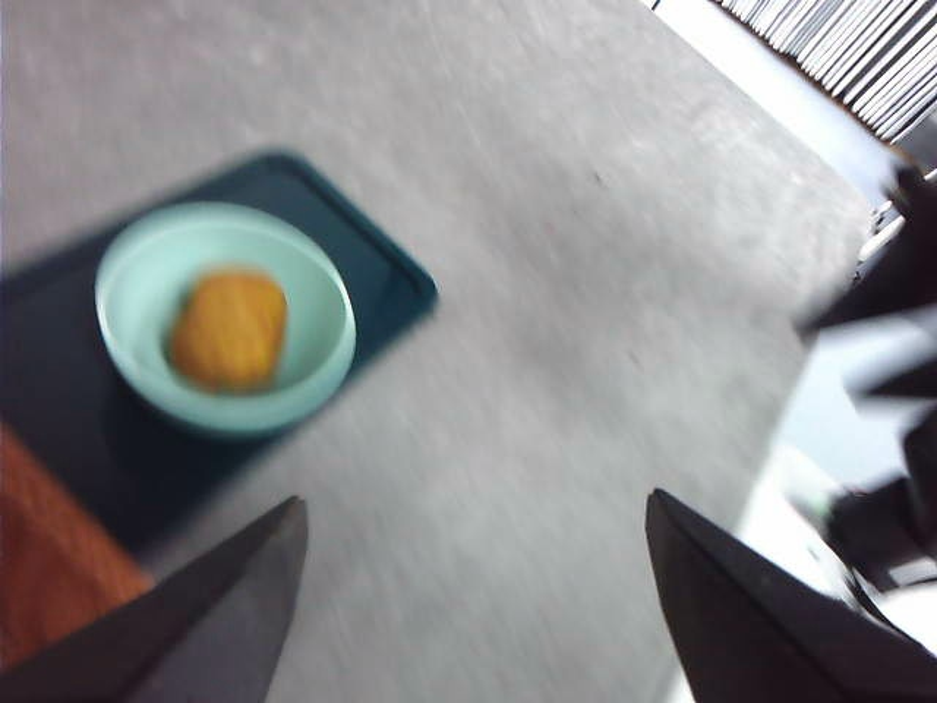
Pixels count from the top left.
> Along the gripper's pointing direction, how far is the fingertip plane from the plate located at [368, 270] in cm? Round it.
Roughly 35 centimetres.
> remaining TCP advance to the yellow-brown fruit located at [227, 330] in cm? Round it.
Roughly 22 centimetres.
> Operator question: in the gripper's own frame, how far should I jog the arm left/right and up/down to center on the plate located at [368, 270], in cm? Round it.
Left 8 centimetres and down 4 centimetres.
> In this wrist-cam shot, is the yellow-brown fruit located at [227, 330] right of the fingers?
No.
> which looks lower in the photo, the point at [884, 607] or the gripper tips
The point at [884, 607].
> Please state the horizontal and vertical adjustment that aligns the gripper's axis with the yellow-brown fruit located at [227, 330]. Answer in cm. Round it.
Left 13 centimetres and down 4 centimetres.
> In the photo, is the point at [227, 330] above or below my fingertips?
Above.
